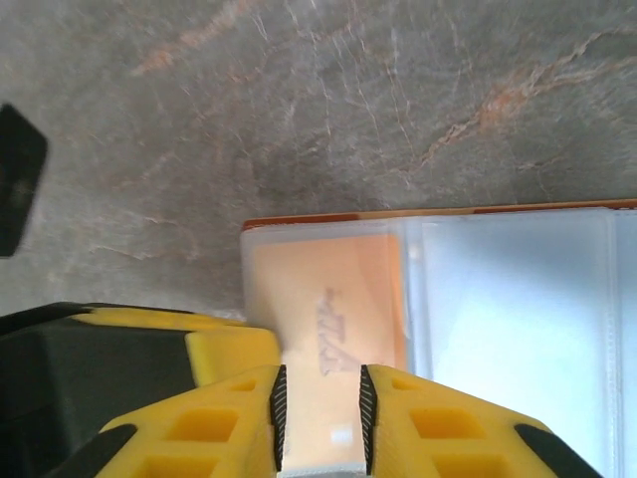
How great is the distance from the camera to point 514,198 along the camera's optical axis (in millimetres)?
127

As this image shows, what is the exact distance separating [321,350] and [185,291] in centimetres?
9.2

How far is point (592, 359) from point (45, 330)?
0.494ft

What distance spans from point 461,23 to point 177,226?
161mm

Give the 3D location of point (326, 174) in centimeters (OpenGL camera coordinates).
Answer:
(0.2, 2.5, -15.9)

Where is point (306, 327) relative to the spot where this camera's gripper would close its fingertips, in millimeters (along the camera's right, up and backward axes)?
(-7, -3, -69)

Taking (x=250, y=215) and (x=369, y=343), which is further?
(x=250, y=215)

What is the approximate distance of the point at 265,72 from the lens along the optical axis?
167 millimetres

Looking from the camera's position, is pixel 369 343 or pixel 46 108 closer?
pixel 369 343

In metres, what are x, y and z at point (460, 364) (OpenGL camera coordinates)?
(0.048, -0.045, -0.134)

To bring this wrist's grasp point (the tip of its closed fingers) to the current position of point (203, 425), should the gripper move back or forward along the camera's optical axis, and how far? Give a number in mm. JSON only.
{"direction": "back", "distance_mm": 22}

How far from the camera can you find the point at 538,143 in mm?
121

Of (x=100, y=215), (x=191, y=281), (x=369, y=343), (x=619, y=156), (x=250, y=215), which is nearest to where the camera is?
(x=619, y=156)

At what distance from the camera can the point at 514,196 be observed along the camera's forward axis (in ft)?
0.417

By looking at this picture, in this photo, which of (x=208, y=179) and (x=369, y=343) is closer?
(x=369, y=343)

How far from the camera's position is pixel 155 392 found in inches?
3.99

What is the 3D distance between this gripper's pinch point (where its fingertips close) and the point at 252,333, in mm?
43

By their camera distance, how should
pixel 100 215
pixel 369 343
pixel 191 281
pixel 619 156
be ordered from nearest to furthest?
pixel 619 156
pixel 369 343
pixel 191 281
pixel 100 215

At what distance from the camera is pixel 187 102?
0.627ft

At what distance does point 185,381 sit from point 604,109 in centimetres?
14.1

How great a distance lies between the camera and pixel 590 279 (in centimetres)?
11.3

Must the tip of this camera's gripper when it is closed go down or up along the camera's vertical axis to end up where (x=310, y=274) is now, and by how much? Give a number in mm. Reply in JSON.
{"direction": "up", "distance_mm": 19}

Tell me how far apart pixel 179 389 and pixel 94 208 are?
0.606ft

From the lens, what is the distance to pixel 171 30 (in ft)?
0.621

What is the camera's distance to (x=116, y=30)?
20.9 cm

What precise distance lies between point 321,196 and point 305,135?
0.086ft

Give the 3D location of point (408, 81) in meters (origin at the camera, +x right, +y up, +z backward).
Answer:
(0.031, 0.055, -0.138)
